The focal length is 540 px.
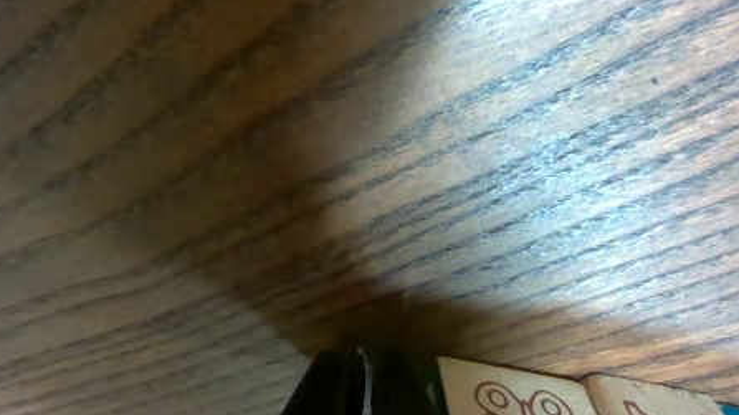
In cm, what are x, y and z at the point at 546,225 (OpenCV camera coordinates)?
(2.7, 0.3, 8.4)

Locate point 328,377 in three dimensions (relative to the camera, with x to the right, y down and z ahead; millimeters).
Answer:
(-6, 26, 82)

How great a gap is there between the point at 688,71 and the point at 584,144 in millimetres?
15

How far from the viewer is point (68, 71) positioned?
2.59 inches

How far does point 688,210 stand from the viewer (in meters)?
0.084

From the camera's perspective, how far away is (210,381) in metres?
0.102

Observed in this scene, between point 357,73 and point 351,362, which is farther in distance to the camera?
point 351,362

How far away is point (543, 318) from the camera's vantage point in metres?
0.096

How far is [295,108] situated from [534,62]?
3.1 centimetres

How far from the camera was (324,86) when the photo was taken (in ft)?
0.226

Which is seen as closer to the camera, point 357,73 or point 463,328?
point 357,73

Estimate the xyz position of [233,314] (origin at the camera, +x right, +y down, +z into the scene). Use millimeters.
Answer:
(-23, 18, 92)

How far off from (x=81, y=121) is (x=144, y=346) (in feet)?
0.146

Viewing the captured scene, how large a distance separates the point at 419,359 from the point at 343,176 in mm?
42

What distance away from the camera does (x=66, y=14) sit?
0.202 ft

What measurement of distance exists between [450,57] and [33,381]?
0.096 m

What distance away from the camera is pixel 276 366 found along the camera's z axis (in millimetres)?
100

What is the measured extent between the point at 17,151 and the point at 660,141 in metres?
0.090

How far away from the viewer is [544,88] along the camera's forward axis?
71 millimetres

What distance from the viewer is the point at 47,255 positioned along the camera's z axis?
0.082m

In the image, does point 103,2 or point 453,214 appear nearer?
point 103,2
